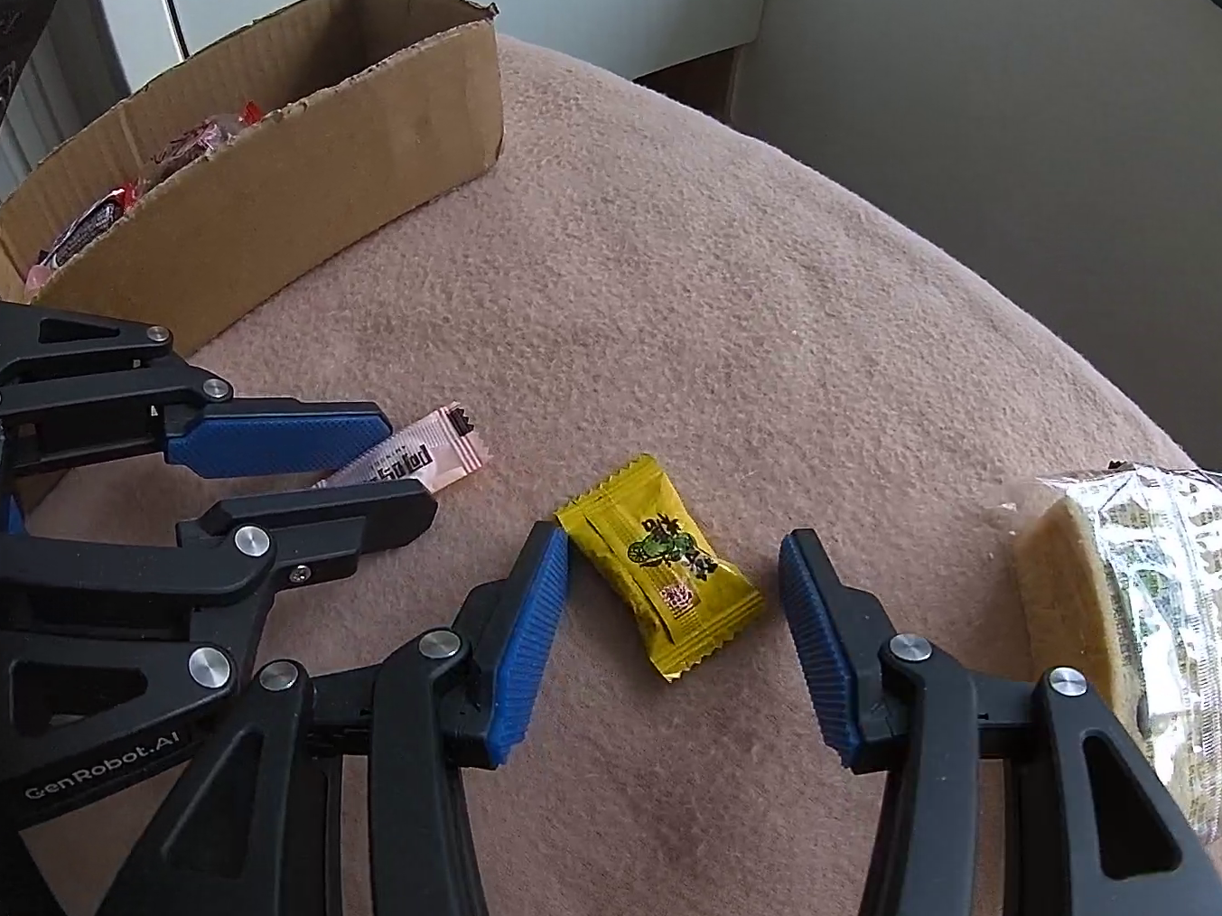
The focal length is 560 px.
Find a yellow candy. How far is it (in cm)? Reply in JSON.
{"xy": [632, 527], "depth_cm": 12.0}
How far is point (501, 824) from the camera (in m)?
0.086
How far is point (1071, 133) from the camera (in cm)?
41.6
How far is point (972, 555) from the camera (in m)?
0.128
